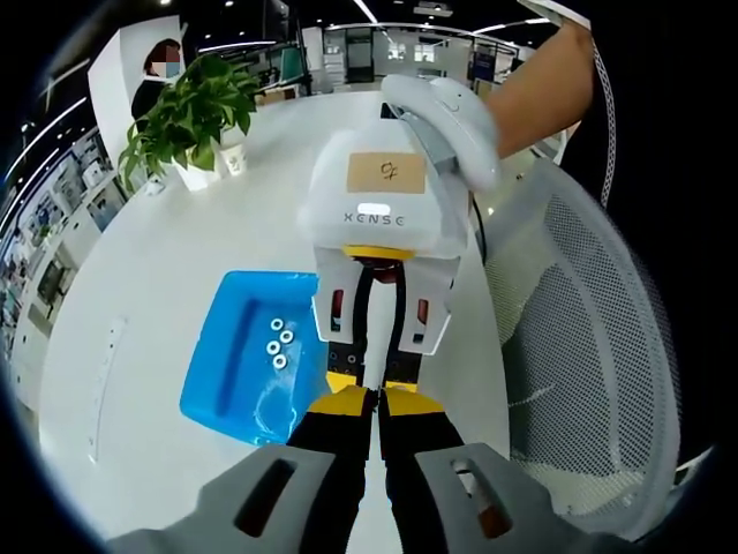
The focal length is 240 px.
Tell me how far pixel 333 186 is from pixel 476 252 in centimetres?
29.6

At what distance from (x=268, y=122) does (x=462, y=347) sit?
1.120 metres

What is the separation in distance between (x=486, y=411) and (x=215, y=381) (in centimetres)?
27.9

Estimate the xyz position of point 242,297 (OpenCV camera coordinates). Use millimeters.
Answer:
(-159, 22, 265)

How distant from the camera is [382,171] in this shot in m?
0.074

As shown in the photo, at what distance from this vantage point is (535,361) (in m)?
0.222

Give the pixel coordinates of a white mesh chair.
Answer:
(587,347)

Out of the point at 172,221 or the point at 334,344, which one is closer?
the point at 334,344

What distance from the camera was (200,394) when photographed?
0.175m

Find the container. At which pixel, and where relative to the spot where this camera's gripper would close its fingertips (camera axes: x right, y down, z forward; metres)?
(238, 369), offset (-0.151, 0.040, 0.107)

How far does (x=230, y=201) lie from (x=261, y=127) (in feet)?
2.026

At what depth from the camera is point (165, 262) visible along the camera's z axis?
1.084 ft

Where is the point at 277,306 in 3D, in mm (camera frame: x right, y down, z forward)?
(-114, 32, 272)

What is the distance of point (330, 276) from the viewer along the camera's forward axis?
147mm

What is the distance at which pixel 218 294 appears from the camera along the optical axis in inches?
8.81

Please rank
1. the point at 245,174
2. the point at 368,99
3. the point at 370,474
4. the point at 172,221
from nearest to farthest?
the point at 370,474, the point at 172,221, the point at 245,174, the point at 368,99

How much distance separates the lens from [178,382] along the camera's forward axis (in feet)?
0.677

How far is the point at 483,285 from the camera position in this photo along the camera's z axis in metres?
0.290

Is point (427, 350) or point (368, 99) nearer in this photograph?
point (427, 350)
